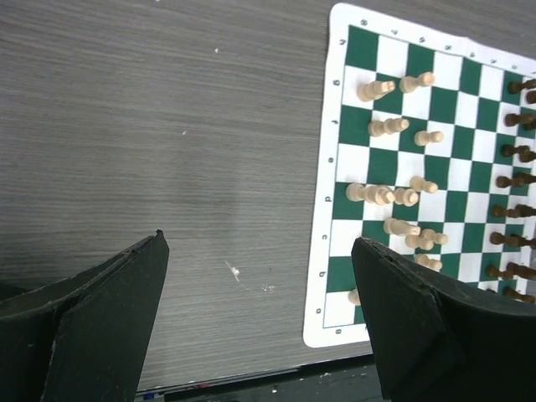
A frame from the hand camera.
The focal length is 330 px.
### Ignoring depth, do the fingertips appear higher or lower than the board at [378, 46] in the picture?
Lower.

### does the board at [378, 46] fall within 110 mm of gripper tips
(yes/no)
No.

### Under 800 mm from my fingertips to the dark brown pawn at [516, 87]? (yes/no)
Yes.

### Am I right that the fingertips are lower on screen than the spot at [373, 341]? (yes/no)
No.

